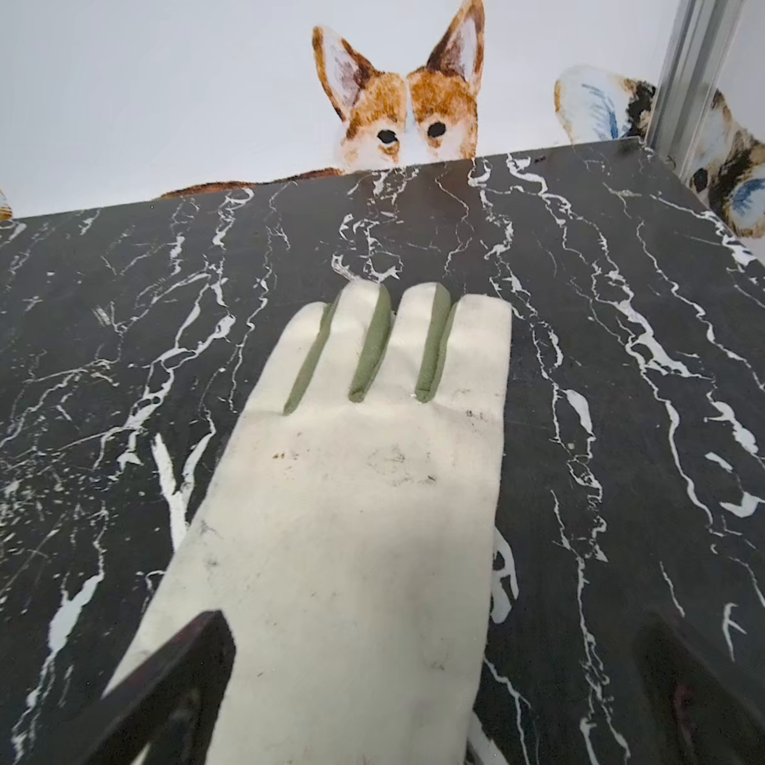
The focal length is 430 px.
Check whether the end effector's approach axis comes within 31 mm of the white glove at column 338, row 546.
no

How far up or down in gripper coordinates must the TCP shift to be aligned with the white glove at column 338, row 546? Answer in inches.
down: 1.6 in

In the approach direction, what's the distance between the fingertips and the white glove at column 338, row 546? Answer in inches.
approximately 2.5 in

